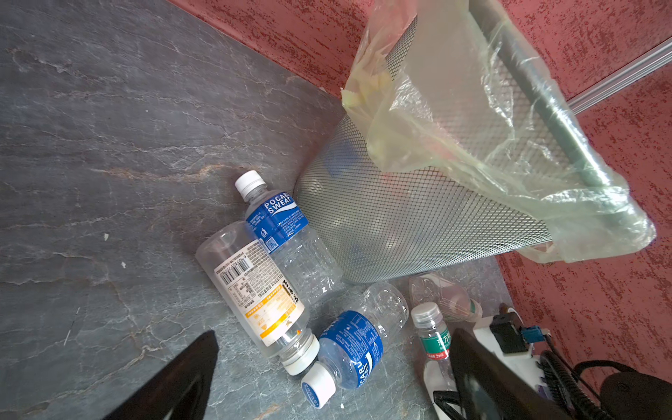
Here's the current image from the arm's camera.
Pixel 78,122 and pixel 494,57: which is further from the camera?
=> pixel 78,122
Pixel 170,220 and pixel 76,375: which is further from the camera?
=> pixel 170,220
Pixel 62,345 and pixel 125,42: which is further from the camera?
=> pixel 125,42
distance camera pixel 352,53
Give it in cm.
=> 49.3 cm
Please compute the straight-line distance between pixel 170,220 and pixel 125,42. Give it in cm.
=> 23.6 cm
